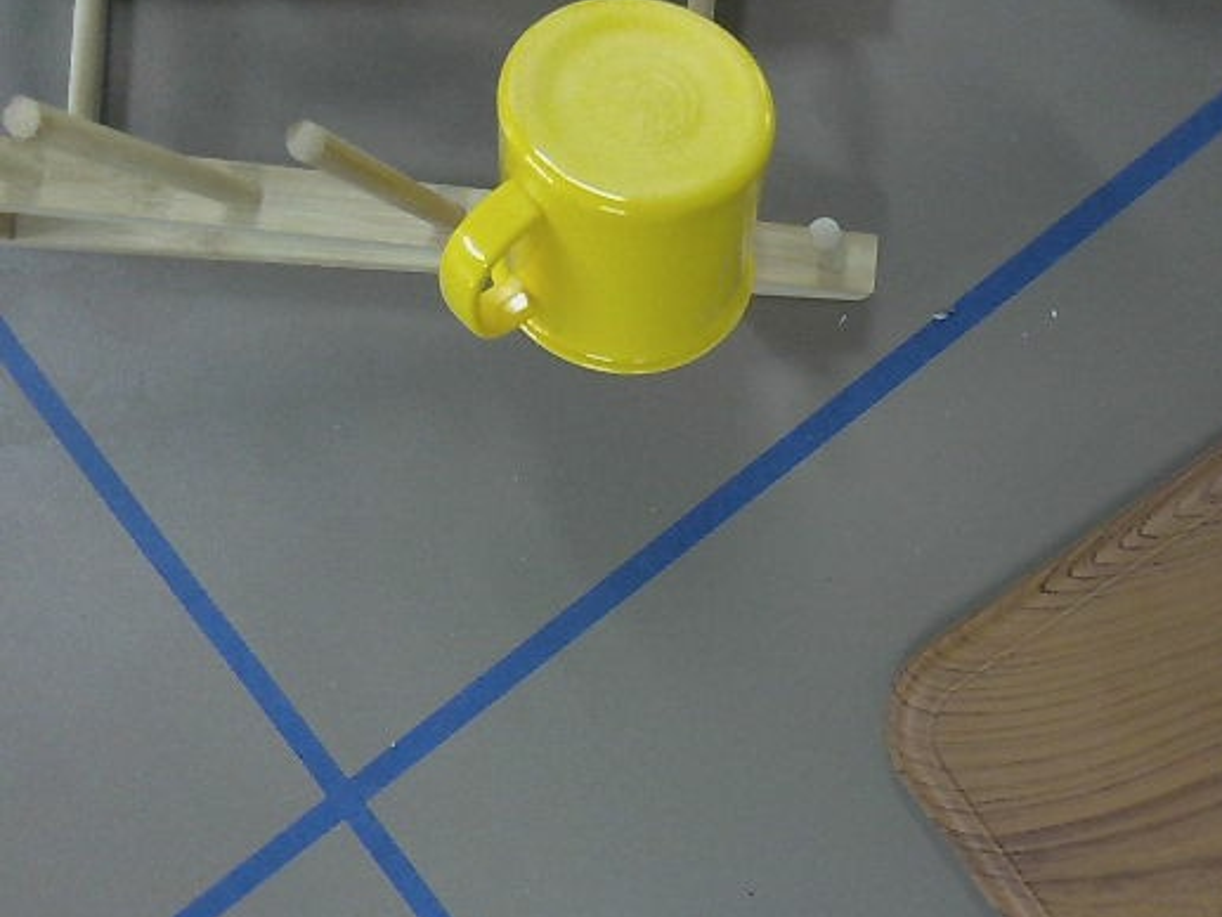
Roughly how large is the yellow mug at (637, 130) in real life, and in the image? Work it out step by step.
True size ~ 9.4 cm
Endpoints: (572, 359), (673, 5)
Apparent size = sqrt((673 - 572)**2 + (359 - 5)**2) = 368 px
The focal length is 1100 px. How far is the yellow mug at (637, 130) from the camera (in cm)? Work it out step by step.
Distance from the camera = focal length * true size / apparent size = 1100 * 9.4 / 368 = 28.1 cm
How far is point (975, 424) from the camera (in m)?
0.358
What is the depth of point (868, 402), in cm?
36.1
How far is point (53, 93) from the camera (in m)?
0.387
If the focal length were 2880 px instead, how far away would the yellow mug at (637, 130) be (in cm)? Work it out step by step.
Distance from the camera = focal length * true size / apparent size = 2880 * 9.4 / 368 = 73.6 cm
